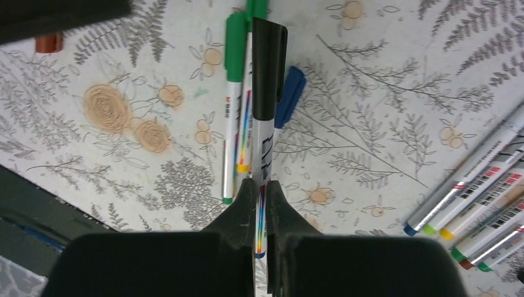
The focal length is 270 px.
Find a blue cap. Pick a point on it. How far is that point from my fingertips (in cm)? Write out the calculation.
Where the fingertips would meet: pixel (263, 184), depth ≈ 14.9 cm
Blue cap: pixel (295, 80), depth ≈ 17.2 cm
Ahead = object depth − fingertip depth = 17.2 − 14.9 = 2.3 cm
Right of the fingertips ≈ 2.1 cm
Down from the fingertips ≈ -6.4 cm
Total distance = √(ahead² + right² + down²) = √(2.3² + 2.1² + (-6.4)²) = 7.1 cm
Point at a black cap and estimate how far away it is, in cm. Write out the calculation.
Location: (270, 33)
Edge pixels: (269, 21), (269, 119)
Size in pixels = 119 − 21 = 98 px
Actual size ≈ 4.0 cm
Depth = focal length × actual size ÷ size in pixels = 270 × 4.0 ÷ 98 = 11.0 cm
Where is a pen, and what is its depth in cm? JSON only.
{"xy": [235, 23], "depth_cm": 16.3}
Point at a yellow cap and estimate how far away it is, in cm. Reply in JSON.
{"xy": [446, 234], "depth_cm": 20.5}
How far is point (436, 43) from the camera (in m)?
0.162
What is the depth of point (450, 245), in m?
0.218
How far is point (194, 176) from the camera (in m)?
0.223
